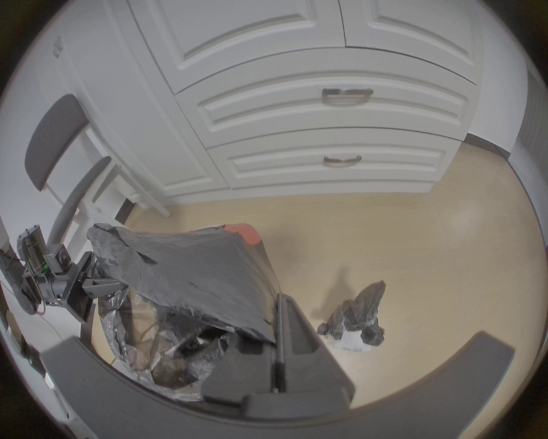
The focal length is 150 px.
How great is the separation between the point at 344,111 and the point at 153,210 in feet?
3.494

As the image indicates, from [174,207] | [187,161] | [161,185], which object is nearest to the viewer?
[187,161]

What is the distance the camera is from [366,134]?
30.5 centimetres

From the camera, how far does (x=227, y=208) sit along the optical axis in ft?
2.015

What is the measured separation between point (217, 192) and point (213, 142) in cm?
24.6

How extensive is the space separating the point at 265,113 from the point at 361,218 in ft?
1.390

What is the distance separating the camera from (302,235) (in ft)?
1.554

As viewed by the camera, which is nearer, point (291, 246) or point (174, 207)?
point (291, 246)

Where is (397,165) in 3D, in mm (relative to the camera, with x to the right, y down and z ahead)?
(379, -165, 359)

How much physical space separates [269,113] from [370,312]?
0.448m

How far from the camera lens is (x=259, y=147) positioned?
0.391 metres

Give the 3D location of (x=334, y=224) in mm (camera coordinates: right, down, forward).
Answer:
(199, 16, 464)

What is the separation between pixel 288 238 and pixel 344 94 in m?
0.418

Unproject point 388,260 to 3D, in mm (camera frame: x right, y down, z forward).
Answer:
(337, 118, 361)

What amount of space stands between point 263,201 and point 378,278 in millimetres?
473

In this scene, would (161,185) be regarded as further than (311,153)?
Yes

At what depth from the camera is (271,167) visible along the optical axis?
1.477 ft

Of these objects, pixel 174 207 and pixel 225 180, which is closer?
pixel 225 180

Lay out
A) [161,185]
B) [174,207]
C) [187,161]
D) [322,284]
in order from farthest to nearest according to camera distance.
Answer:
1. [174,207]
2. [161,185]
3. [187,161]
4. [322,284]

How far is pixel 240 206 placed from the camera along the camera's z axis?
60.3 centimetres

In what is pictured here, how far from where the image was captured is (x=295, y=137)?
35.0 centimetres

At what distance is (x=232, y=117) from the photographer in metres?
0.315

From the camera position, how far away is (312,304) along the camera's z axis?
35.9cm
